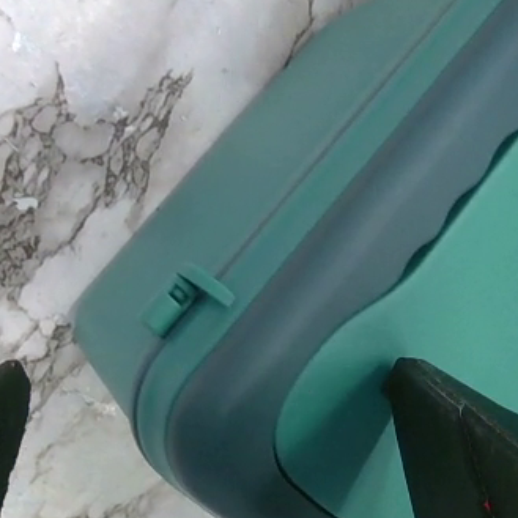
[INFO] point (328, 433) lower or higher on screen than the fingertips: lower
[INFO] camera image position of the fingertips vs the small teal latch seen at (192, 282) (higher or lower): lower
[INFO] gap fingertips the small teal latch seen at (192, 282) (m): 0.023
